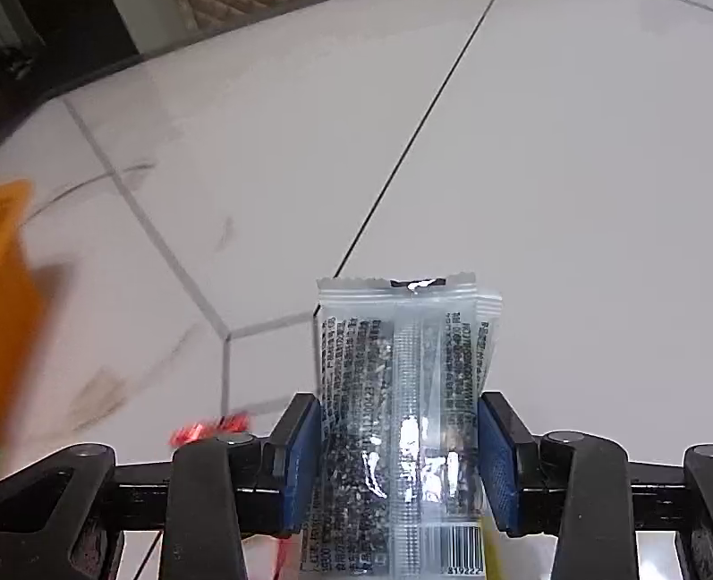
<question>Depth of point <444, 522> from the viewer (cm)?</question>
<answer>About 13.0 centimeters</answer>
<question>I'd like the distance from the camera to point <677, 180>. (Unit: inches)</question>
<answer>About 11.8 inches</answer>
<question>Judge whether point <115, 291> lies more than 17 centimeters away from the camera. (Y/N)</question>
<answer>Y</answer>
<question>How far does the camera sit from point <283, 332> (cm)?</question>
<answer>About 31.1 centimeters</answer>
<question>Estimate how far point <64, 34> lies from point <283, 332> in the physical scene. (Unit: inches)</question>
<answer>About 121.7 inches</answer>
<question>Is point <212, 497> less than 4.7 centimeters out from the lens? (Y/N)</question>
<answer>N</answer>
